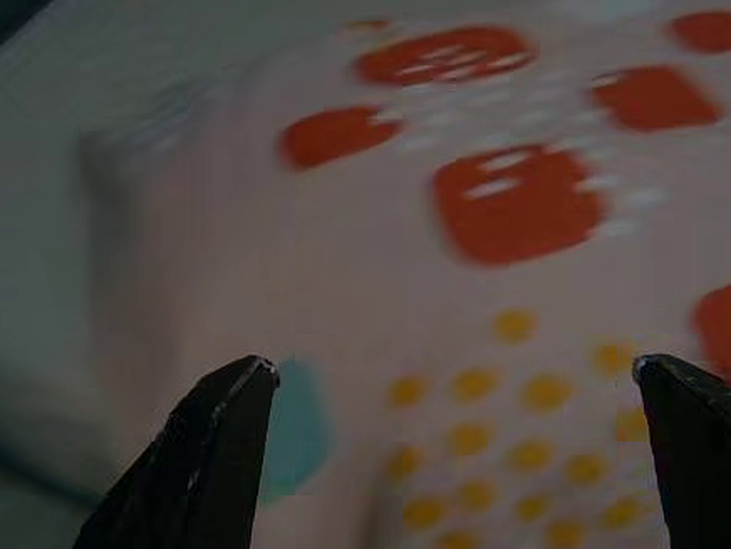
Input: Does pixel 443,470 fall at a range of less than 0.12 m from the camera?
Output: nope
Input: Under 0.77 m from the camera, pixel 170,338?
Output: yep
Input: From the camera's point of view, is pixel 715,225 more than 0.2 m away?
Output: yep
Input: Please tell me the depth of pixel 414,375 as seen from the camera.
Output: 0.266 m
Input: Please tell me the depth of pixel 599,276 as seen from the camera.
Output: 0.263 m
